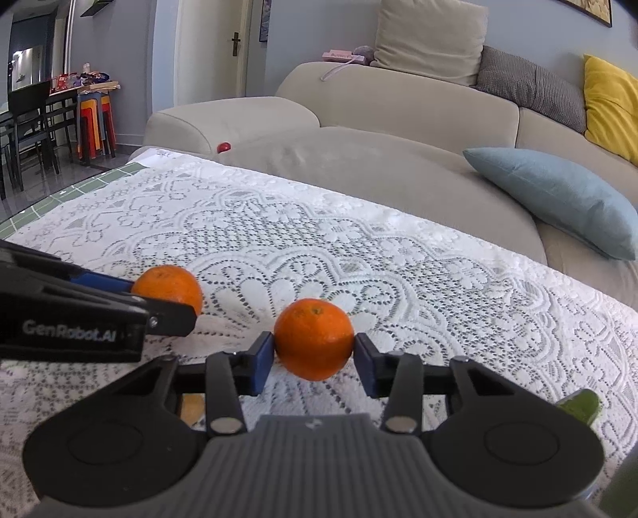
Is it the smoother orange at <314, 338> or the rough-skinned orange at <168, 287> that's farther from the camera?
The rough-skinned orange.

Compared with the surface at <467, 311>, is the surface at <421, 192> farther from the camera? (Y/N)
Y

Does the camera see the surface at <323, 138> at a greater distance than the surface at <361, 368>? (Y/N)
Y

